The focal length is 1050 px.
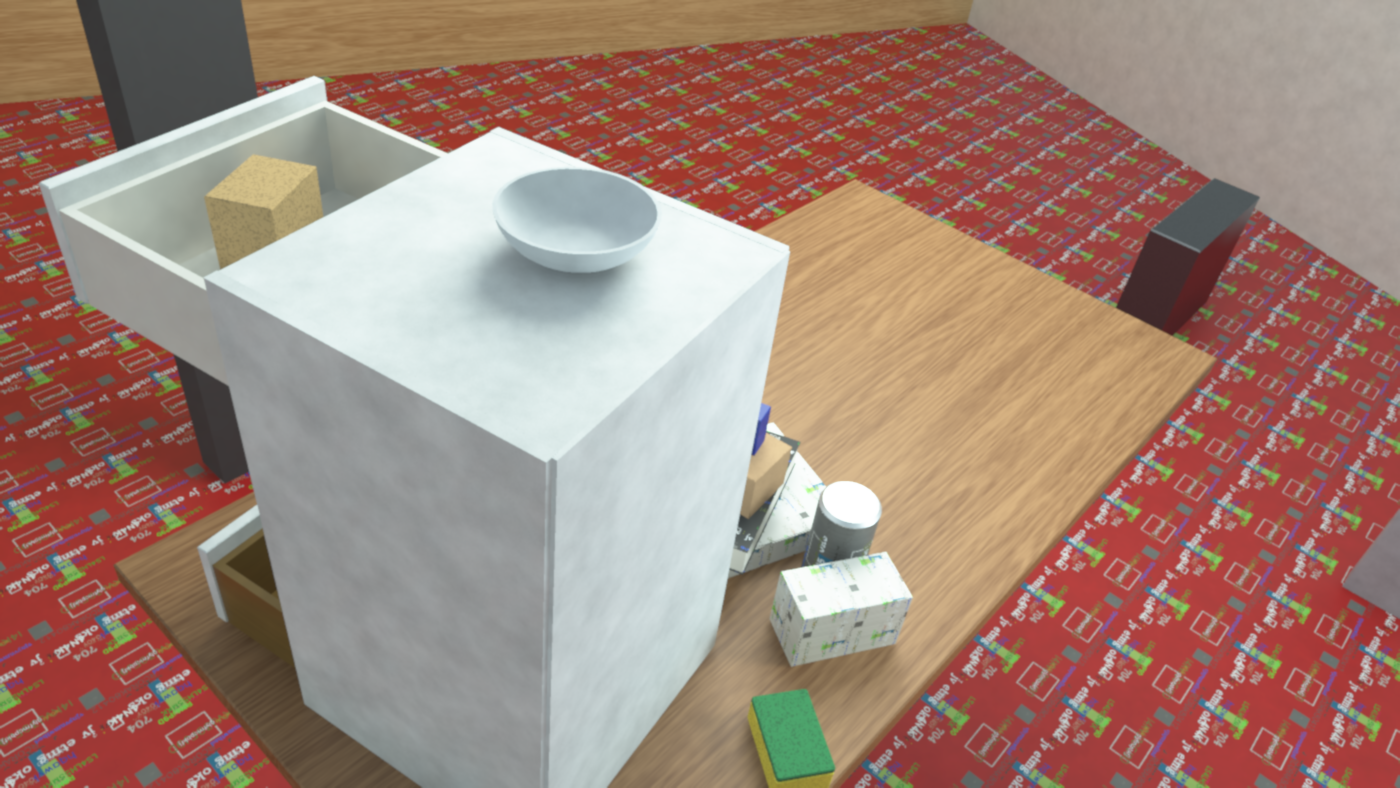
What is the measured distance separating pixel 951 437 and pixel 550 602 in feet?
2.719

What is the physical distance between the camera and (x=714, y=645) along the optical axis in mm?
1078

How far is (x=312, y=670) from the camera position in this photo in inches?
36.33

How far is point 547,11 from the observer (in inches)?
164.76

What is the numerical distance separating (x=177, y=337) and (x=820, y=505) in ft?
2.022

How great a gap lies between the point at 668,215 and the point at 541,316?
0.531 feet

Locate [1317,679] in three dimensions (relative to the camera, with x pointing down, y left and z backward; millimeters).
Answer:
(619, -1338, -2270)

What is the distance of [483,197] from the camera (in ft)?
2.567

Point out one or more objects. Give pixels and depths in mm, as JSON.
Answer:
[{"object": "box", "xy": [261, 206], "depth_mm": 800}]

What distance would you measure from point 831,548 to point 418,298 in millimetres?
565

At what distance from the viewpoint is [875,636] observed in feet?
3.546

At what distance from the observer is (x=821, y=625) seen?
1.034 meters

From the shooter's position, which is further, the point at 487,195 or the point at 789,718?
the point at 789,718

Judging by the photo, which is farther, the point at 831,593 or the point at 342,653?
the point at 831,593

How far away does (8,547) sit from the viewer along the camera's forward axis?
7.101 feet

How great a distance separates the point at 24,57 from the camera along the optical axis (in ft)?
11.460

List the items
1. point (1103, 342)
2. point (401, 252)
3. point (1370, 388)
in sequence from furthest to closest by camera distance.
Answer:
point (1370, 388) > point (1103, 342) > point (401, 252)

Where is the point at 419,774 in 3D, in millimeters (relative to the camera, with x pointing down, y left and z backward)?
(333, 245, -916)
